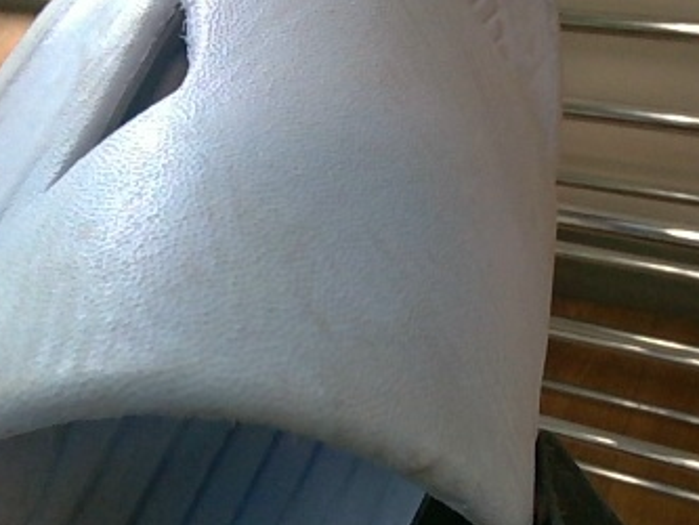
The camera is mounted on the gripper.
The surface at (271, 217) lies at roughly 2.8 in from the camera.
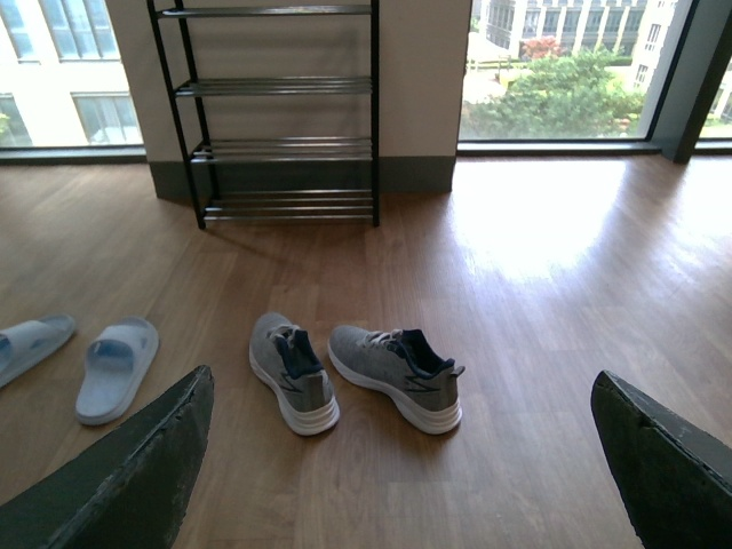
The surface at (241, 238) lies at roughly 49.1 in from the camera.
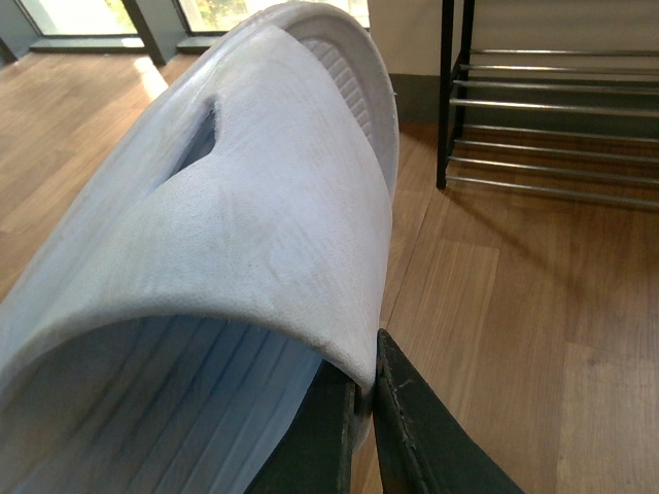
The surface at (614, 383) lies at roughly 20.5 in from the camera.
